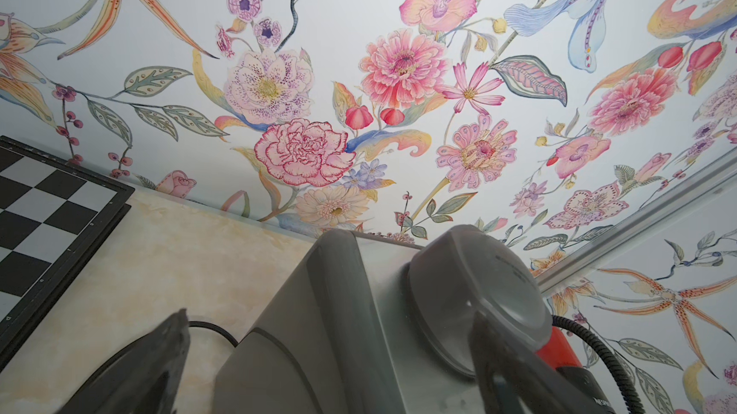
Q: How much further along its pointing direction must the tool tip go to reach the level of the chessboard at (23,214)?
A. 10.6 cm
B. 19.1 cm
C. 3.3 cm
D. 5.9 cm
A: B.
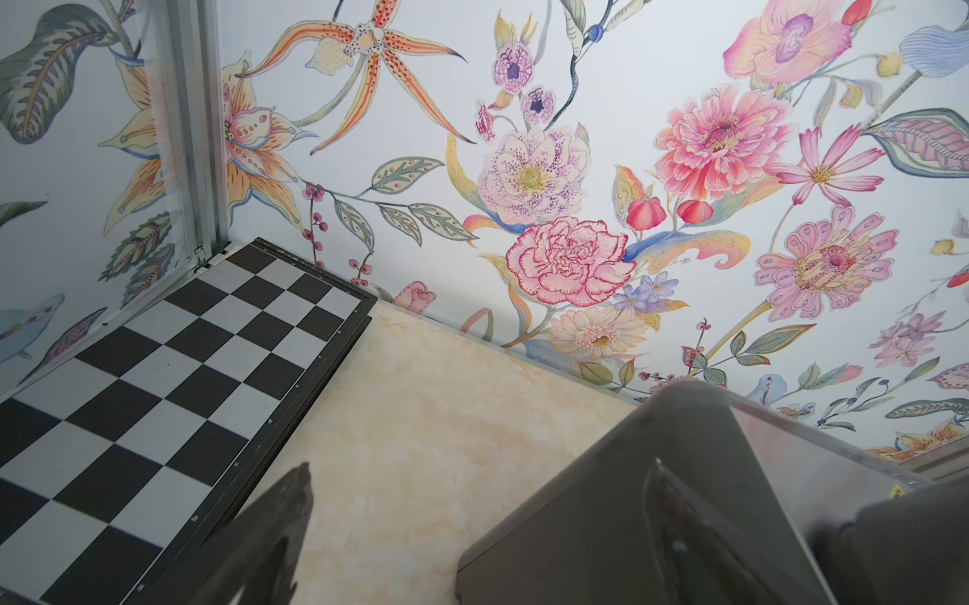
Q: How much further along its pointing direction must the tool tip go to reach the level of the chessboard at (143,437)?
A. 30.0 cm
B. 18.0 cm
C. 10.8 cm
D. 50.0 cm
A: C.
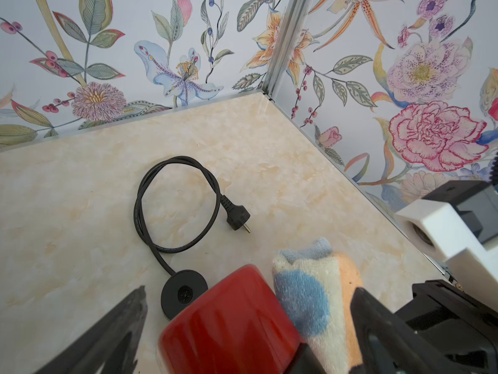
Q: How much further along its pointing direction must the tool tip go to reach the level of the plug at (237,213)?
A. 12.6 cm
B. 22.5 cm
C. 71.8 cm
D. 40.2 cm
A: B.
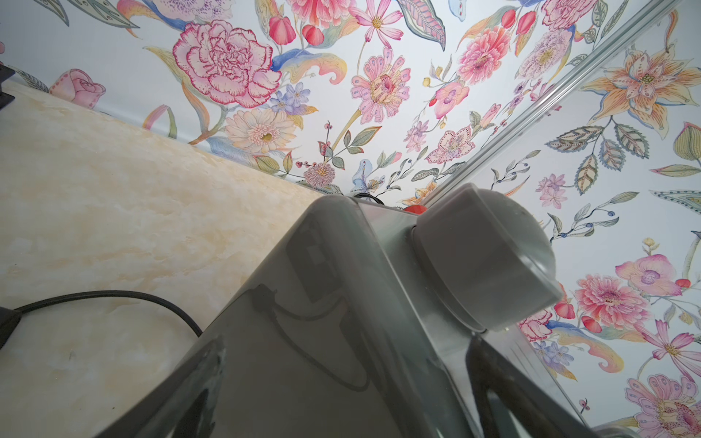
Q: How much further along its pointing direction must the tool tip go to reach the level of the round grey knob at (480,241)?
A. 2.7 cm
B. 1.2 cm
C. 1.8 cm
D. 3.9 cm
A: D.
